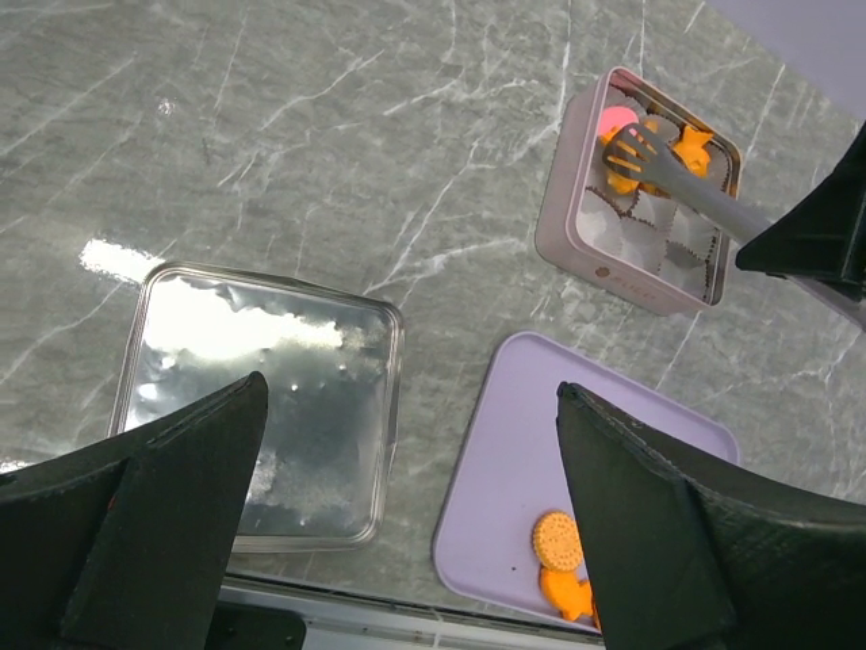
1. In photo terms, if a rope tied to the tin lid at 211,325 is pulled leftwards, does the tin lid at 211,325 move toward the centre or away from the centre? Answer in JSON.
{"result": "away from the centre"}
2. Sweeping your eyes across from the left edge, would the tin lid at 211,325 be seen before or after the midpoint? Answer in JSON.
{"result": "before"}
